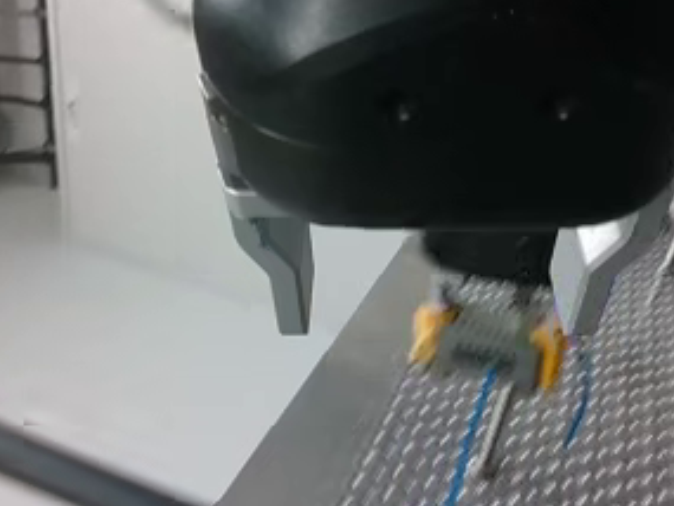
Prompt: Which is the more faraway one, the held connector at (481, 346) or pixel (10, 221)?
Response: Pixel (10, 221), I'd say.

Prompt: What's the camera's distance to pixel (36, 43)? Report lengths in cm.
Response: I'd estimate 191.1cm.

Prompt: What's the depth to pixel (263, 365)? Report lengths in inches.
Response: Close to 61.8in.

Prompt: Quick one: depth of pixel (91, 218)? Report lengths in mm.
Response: Depth: 1828mm.

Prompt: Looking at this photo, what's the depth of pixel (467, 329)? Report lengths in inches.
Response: About 13.4in.

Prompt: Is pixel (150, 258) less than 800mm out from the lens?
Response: nope

